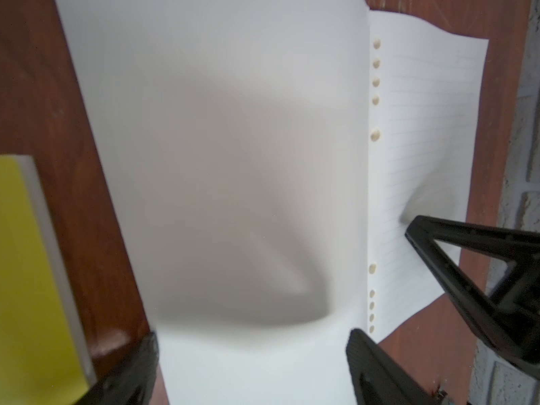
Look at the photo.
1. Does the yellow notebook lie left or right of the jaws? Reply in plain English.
The yellow notebook lies to the gripper's left.
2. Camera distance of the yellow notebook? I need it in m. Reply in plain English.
In camera coordinates, the yellow notebook has a depth of 0.075 m.
